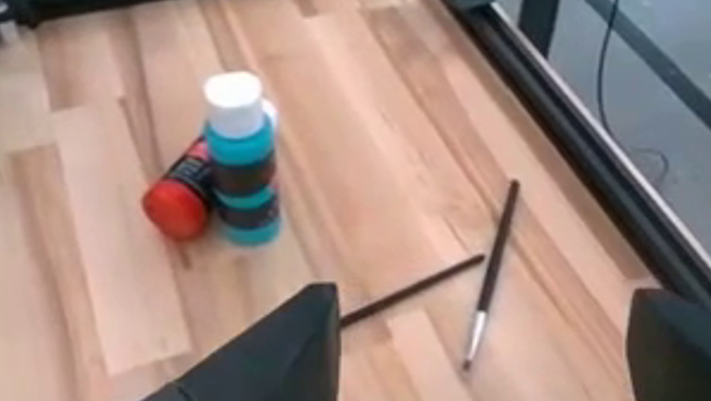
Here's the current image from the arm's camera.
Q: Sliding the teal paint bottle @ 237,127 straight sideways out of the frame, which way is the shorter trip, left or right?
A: left
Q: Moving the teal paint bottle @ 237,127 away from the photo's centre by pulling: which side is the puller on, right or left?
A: left
